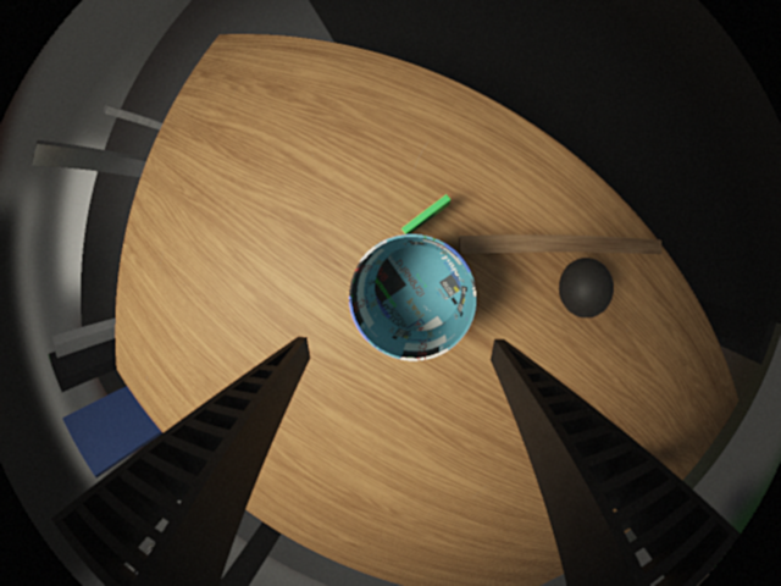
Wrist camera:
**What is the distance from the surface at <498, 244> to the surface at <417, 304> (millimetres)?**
112

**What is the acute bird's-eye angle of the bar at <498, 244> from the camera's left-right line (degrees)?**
4

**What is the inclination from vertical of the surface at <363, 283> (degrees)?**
4

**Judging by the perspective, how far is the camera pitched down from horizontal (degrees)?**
77

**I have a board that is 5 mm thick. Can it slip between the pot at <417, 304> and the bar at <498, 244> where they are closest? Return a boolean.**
True

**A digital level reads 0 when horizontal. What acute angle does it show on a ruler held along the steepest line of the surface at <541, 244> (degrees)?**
0

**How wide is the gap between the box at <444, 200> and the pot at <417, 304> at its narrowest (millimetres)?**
7

